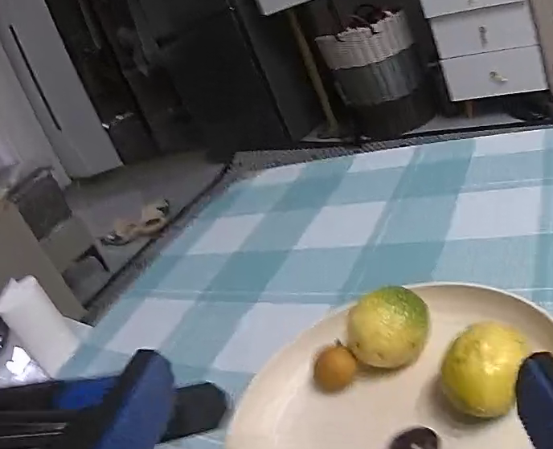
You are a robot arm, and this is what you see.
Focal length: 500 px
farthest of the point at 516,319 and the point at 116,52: the point at 116,52
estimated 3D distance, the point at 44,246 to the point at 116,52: 1331 mm
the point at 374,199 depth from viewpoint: 495 mm
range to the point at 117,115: 2786 mm
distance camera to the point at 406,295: 278 mm
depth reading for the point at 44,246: 1618 mm
